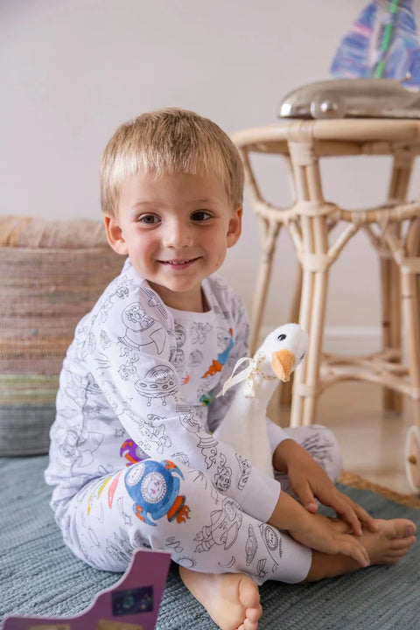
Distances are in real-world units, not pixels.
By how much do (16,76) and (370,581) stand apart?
4.05 feet

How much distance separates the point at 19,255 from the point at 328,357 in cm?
67

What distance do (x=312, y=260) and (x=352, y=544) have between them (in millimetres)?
497

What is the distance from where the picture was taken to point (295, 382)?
1136mm

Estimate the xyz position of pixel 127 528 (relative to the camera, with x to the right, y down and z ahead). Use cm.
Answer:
(-8, 22, 68)

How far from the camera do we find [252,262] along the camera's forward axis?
66.4 inches

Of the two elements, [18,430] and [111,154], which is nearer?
[111,154]

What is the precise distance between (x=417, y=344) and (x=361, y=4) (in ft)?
3.04

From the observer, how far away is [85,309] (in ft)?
3.74

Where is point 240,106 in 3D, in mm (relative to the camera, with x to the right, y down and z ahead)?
(72, -499, 1590)

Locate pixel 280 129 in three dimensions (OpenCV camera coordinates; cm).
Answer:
(11, -29, 103)

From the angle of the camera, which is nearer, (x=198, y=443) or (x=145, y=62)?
(x=198, y=443)

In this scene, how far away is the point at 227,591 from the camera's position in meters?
0.67

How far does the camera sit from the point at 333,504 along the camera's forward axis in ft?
2.65

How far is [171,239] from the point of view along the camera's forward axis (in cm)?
71

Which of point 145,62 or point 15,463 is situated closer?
point 15,463

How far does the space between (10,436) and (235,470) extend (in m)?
0.57

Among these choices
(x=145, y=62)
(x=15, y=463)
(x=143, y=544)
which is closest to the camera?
(x=143, y=544)

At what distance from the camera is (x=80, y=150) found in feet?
4.98

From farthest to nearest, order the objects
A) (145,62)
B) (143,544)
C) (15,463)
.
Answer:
(145,62)
(15,463)
(143,544)

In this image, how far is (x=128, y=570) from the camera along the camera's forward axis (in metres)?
0.50

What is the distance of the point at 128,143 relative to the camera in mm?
744

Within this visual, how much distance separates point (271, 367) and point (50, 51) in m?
1.02
